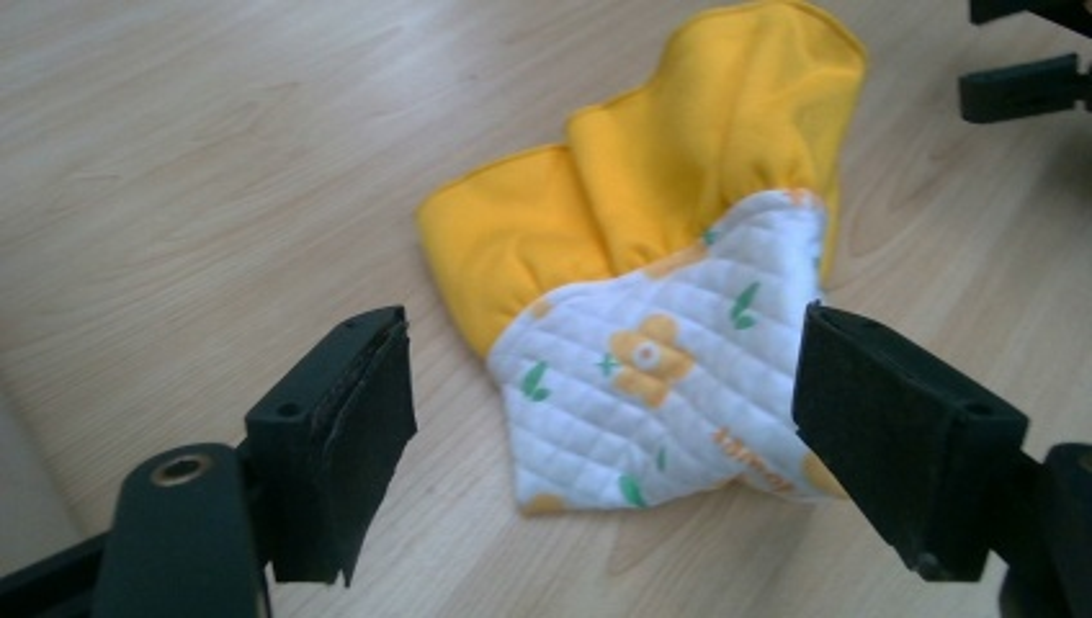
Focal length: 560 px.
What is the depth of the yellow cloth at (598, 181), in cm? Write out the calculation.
Physical size ≈ 16.4 cm
Edge pixels: (423, 237), (853, 101)
Apparent size = √((853 − 423)² + (237 − 101)²) = 451 px
Depth = focal length × physical size ÷ apparent size = 560 × 16.4 ÷ 451 = 20.4 cm
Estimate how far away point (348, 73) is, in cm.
30.5
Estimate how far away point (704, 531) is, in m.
0.195
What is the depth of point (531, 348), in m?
0.199
